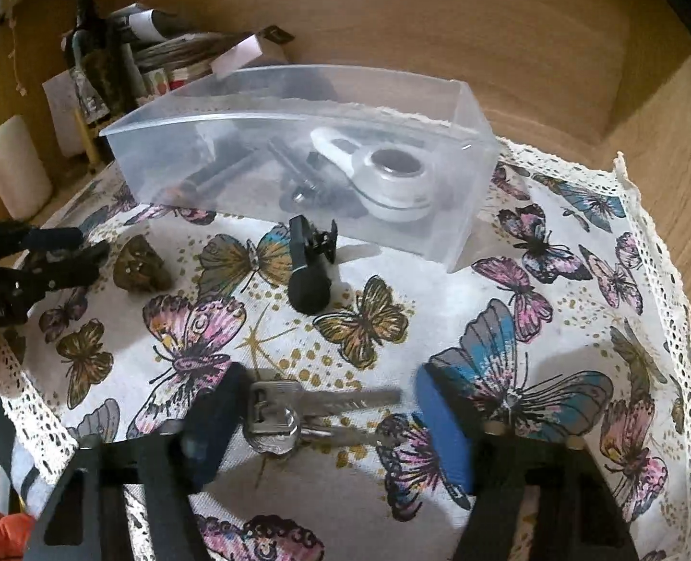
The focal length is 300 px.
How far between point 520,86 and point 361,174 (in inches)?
12.00

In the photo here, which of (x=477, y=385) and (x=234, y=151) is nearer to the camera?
(x=477, y=385)

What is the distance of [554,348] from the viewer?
0.409 feet

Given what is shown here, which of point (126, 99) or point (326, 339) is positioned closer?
point (326, 339)

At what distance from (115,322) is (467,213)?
0.640ft

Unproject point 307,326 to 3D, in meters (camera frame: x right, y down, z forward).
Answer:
(-0.017, 0.021, 0.133)

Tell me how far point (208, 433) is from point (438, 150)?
13.1 centimetres

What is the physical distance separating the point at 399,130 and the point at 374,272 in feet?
0.24

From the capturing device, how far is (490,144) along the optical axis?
0.10 metres

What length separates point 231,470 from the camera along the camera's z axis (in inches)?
3.53

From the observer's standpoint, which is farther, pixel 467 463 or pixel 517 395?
pixel 517 395

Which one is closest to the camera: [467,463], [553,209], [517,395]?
[467,463]

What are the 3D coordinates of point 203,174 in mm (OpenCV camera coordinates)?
(-87, -67, 162)

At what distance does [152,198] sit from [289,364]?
0.18 meters

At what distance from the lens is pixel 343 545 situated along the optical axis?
0.240 feet

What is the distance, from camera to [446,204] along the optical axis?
0.13m

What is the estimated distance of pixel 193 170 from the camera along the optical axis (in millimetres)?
161

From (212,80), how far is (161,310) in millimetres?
257

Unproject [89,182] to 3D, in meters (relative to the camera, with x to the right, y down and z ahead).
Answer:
(-0.307, -0.125, 0.243)

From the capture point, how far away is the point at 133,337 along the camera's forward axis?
12.4cm

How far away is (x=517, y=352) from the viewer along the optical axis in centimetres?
12.5

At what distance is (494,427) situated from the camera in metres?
0.07

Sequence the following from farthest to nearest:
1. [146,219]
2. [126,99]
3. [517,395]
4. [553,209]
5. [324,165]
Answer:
1. [126,99]
2. [553,209]
3. [146,219]
4. [324,165]
5. [517,395]
